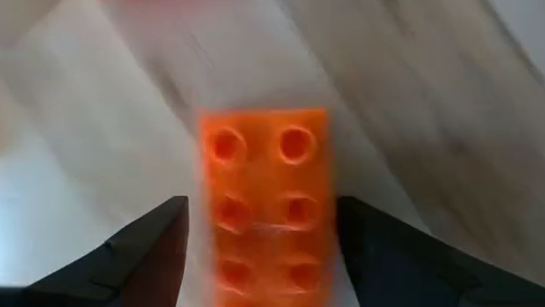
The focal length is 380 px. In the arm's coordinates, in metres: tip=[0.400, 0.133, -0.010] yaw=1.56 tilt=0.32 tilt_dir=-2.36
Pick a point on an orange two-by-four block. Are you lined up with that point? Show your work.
Orange two-by-four block: at (265, 151)
Where the gripper would land: (270, 216)
Gap right in the image ≈ 0.001 m
Gap up in the image ≈ 0.021 m
Image right, in the arm's axes = (cos(yaw), sin(yaw)) = (cos(1.56), sin(1.56)) = (0.011, 1.000)
Image up, in the arm's axes = (-sin(yaw), cos(yaw)) = (-1.000, 0.011)
Move = gap right × image right + gap up × image up = 0.001 × (0.011, 1.000) + 0.021 × (-1.000, 0.011) = (-0.021, 0.001) m
New position = tip + move = (0.400, 0.133) + (-0.021, 0.001) = (0.379, 0.134) m
Length of the move = √((-0.021)² + 0.001²) = 0.021 m
Lined up (within 0.02 m)? 0.021 ≥ 0.02, so no
